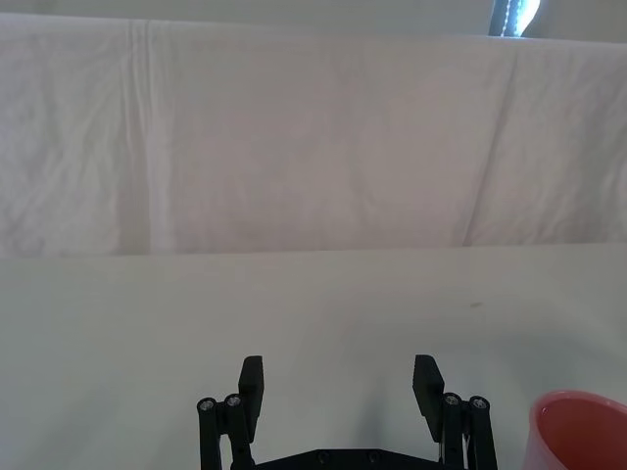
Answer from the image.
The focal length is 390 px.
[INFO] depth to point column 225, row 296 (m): 0.465
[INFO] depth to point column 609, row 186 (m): 0.658
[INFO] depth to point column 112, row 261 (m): 0.538
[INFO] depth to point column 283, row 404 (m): 0.323
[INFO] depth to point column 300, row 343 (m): 0.392
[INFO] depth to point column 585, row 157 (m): 0.626
